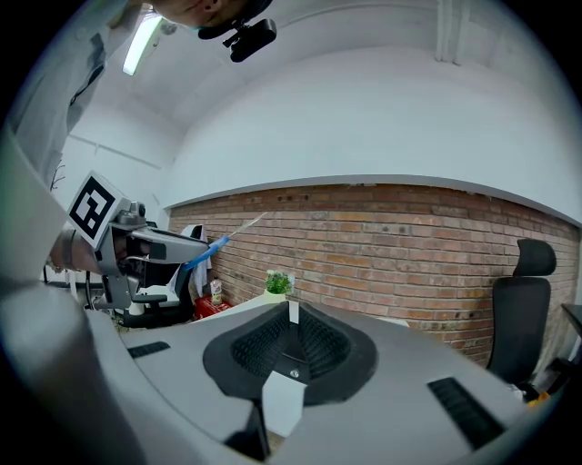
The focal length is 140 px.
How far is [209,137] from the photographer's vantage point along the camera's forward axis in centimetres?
152.0

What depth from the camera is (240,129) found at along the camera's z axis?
1166 millimetres

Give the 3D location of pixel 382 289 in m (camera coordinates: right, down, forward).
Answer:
(0.475, 0.301, 0.611)

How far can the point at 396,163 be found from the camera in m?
0.540

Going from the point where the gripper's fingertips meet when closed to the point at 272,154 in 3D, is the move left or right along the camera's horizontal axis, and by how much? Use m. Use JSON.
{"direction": "left", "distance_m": 0.126}

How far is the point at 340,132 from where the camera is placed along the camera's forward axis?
691 mm

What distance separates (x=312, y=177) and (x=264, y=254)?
616 millimetres

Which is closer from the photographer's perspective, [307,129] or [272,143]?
[307,129]

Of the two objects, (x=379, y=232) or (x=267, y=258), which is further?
(x=267, y=258)

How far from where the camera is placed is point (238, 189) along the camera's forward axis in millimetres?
1043

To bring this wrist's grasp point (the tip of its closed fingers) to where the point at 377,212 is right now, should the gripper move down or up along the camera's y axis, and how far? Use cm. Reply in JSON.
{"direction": "up", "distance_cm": 15.6}

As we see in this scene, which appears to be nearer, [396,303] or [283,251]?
[396,303]

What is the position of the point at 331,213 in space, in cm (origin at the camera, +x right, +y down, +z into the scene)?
(23.9, -10.6, 79.5)

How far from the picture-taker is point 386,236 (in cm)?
64.1

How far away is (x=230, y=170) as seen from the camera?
43.43 inches

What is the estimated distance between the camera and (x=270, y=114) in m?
1.001

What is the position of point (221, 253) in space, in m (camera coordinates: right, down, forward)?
(-0.661, 0.210, 1.215)

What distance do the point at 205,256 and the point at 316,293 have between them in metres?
0.731

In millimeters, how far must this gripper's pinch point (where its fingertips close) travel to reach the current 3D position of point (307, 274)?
737

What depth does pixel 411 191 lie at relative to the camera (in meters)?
0.601

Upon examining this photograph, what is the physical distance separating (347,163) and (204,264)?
1421 millimetres

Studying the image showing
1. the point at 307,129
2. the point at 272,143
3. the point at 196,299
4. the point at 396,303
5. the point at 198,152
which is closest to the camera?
the point at 396,303

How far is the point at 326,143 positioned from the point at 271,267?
0.876 metres

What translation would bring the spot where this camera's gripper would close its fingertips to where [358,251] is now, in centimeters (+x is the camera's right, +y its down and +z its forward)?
(37.2, 5.2, 58.9)

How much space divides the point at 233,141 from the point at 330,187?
111.0 cm

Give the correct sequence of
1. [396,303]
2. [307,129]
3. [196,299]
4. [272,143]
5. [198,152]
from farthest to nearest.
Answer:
[198,152] → [196,299] → [272,143] → [307,129] → [396,303]

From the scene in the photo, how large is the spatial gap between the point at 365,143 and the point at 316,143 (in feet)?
0.951
